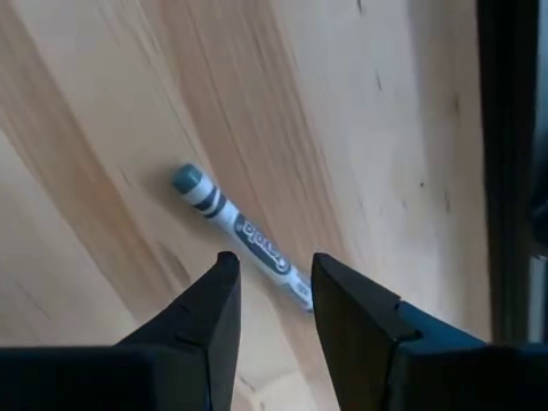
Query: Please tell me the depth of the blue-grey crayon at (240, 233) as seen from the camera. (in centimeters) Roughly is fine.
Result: 12
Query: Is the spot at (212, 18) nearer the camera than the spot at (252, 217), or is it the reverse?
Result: spot at (212, 18)
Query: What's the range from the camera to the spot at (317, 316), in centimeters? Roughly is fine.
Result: 10
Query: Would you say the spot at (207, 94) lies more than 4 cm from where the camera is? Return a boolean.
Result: true
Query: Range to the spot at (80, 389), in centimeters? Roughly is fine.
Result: 3
